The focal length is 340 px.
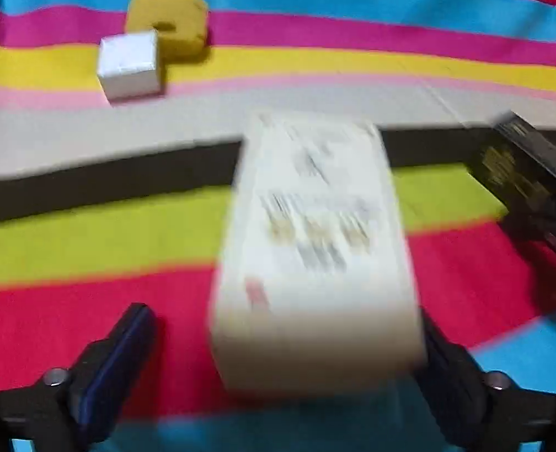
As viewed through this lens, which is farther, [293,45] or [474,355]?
[293,45]

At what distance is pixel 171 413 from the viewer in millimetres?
105

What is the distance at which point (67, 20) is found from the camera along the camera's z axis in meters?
0.221

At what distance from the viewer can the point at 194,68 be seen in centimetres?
25.4

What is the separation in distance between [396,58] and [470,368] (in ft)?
1.010

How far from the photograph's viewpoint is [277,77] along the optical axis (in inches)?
9.99

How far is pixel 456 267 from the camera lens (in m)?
0.147

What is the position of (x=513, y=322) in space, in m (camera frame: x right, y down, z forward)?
(0.110, 0.047, 0.127)

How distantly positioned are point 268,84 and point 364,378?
220 mm

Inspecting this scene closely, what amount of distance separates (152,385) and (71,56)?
10.51 inches

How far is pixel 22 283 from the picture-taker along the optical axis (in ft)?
0.430

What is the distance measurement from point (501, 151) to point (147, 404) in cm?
21.1

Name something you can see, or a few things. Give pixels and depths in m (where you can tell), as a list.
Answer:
- white printed carton (314, 240)
- black box (529, 168): 0.143 m

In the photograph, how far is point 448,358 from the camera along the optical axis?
0.082m

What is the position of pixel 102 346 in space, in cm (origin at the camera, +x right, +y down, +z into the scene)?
(-5.1, 3.6, 8.6)

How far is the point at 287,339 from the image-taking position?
0.286 ft

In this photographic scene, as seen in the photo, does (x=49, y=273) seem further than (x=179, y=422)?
Yes

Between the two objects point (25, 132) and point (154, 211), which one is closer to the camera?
point (154, 211)
